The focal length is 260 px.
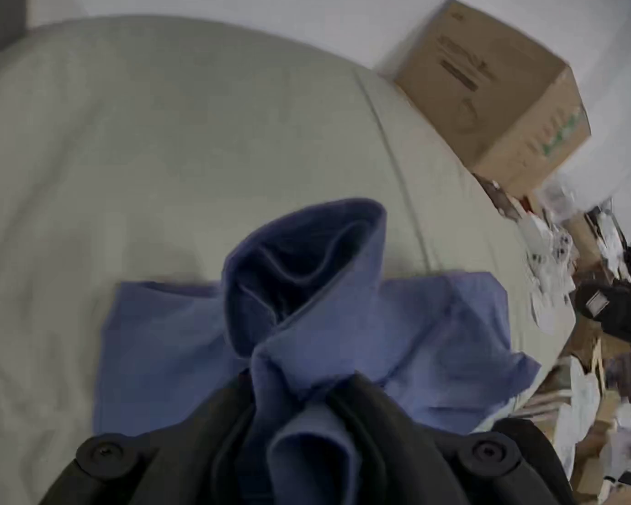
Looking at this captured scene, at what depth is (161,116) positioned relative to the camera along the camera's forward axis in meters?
0.242

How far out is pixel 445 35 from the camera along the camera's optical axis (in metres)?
0.685

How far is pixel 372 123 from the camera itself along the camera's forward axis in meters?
0.483

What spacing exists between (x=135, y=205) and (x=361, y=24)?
103.1 centimetres

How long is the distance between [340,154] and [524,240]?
70.9cm

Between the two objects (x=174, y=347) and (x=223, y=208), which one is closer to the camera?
(x=174, y=347)

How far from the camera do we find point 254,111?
1.057ft

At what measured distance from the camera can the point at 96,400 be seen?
0.105 meters

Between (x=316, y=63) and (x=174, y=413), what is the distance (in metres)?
0.762

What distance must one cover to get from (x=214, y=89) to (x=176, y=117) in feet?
0.331

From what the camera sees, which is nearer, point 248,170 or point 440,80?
point 248,170

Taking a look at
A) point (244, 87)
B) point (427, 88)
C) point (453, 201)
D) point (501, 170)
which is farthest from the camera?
point (427, 88)

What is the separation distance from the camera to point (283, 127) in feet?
1.079

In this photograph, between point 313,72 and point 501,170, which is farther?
point 501,170

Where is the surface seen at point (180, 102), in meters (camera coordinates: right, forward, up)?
(-0.173, 0.269, 0.194)

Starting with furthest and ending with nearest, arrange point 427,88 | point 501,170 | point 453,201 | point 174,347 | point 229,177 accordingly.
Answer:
point 427,88, point 501,170, point 453,201, point 229,177, point 174,347

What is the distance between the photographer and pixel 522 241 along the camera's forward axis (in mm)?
659

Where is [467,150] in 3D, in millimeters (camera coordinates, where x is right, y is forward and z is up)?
(482, 687, 312)

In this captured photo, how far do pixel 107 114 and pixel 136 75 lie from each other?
11.6cm

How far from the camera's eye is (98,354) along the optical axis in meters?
0.119

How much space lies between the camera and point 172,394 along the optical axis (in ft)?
0.424

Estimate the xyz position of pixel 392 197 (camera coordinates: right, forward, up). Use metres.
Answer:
(0.112, 0.363, 0.079)

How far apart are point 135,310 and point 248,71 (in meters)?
0.442
